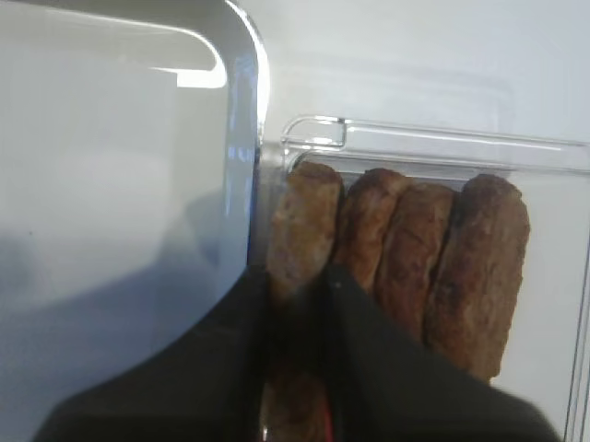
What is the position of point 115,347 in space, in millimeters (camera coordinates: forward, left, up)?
(182, 73, -57)

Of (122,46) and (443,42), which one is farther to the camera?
(443,42)

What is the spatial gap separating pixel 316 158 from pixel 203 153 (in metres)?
0.048

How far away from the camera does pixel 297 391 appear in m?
0.115

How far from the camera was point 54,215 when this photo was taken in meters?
0.172

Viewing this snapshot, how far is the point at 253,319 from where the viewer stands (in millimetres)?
88

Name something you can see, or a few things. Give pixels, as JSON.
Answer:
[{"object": "clear box", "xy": [442, 139]}]

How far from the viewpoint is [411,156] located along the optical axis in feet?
0.687

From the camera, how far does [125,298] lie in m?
0.181

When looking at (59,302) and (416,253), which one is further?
(59,302)

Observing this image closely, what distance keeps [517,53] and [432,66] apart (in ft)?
0.153

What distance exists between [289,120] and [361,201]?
66mm

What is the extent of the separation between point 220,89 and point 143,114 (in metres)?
0.032

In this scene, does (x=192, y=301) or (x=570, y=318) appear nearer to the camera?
(x=192, y=301)

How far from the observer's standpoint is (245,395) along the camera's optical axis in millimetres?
73

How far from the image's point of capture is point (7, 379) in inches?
6.82

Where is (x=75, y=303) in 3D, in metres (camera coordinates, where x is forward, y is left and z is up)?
(0.177, 0.087, -0.038)

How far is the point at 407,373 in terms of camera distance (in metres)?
0.067
